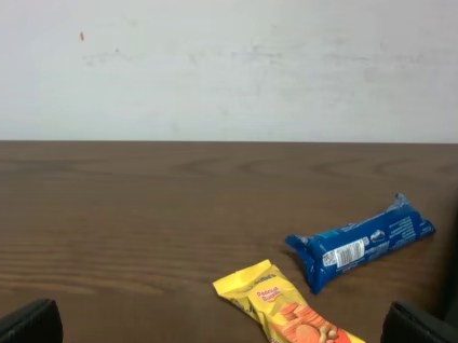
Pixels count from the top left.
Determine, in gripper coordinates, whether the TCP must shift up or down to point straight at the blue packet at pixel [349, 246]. Down.
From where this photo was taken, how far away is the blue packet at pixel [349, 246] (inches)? Around 12.5 inches.
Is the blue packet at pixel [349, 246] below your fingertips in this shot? No.
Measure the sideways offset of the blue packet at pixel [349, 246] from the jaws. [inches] 4.7 inches right.
